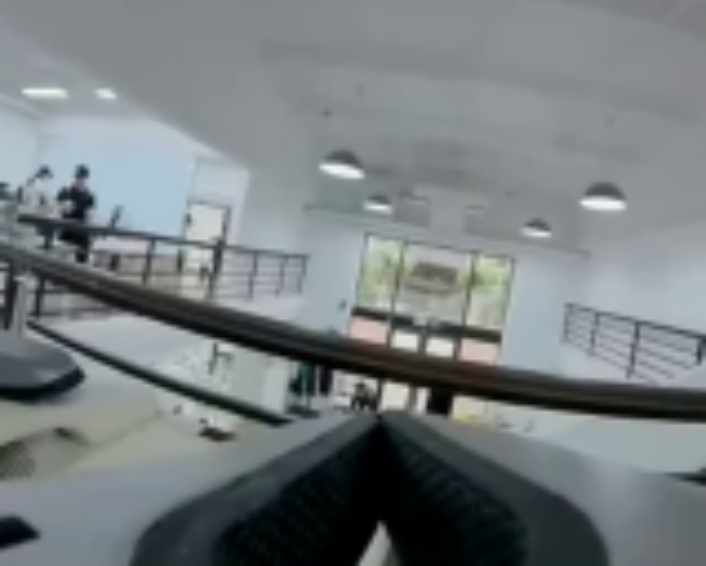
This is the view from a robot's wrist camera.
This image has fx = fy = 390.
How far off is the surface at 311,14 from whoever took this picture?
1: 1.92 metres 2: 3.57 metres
2
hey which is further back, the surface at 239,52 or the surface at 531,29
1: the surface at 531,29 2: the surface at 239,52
2
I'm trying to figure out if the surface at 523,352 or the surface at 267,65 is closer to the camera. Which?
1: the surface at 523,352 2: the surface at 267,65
2
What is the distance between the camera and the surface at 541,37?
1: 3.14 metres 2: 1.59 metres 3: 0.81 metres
1
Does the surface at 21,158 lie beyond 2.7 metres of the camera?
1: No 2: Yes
2
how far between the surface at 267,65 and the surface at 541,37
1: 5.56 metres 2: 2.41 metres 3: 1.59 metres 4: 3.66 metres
4
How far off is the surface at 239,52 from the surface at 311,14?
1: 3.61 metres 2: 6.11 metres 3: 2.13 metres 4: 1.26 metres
4
